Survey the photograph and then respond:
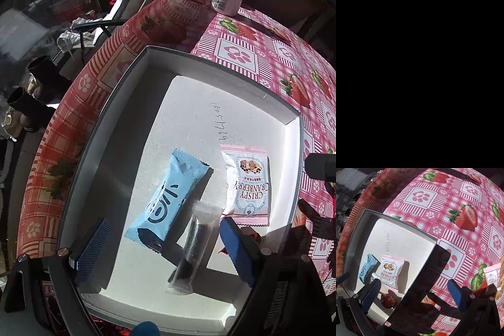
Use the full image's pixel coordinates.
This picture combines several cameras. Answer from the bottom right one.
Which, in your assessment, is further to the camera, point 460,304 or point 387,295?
point 387,295

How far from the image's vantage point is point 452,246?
0.16 meters

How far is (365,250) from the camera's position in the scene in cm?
18.3

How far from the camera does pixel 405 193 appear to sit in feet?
0.59

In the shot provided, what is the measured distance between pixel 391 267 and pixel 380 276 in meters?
0.04

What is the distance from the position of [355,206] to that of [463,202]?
29.5 cm

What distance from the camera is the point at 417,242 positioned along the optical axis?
0.17 metres

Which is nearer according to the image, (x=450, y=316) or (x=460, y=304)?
(x=460, y=304)

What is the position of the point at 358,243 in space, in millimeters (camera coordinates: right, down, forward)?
(-184, -29, 188)

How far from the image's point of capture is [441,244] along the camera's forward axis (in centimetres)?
16.3

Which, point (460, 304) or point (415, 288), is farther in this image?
point (415, 288)

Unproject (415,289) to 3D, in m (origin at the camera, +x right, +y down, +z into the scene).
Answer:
(-0.009, 0.086, 0.167)

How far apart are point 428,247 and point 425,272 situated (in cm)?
5.2

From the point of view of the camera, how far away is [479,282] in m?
0.15

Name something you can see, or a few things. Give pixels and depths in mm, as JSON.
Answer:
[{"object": "red packet", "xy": [388, 300], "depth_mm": 154}, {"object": "tabletop", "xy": [452, 240], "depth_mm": 160}, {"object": "cranberry packet", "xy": [391, 271], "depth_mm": 153}]

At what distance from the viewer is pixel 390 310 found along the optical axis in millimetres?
171

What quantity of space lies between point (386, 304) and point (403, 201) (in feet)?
0.86

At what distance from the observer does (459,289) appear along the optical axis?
0.248ft
